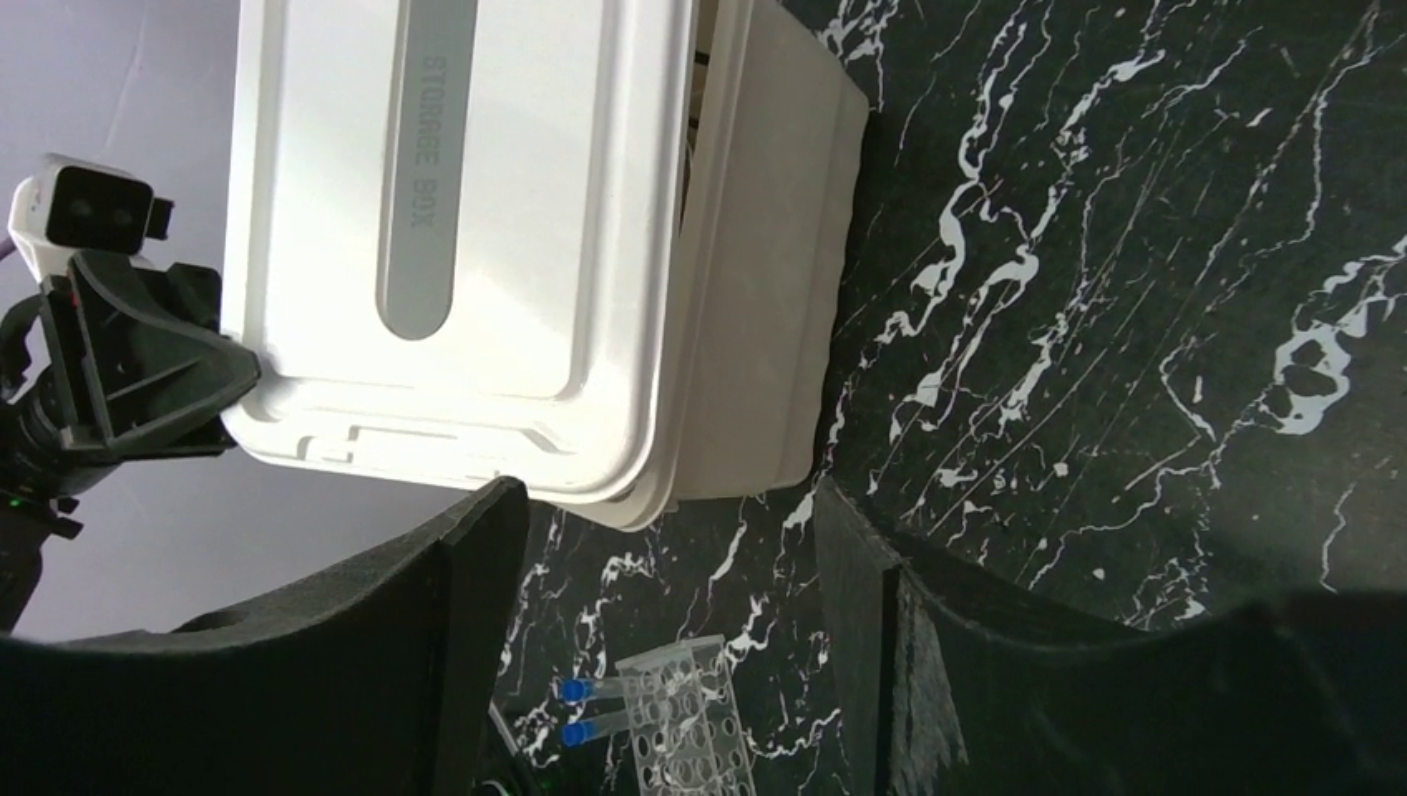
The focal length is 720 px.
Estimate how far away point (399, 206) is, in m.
0.308
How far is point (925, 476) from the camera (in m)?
0.383
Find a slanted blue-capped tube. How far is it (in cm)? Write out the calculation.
Location: (583, 730)
Endpoints: (561, 737), (627, 720)
Span in pixels = √((627 - 561)² + (737 - 720)²) = 68 px
Real span ≈ 4.5 cm
Distance = focal length · real span / span in pixels = 720 · 4.5 / 68 = 47.6 cm
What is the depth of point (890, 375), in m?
0.406
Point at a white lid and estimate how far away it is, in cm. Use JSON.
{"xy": [422, 388], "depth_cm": 30.6}
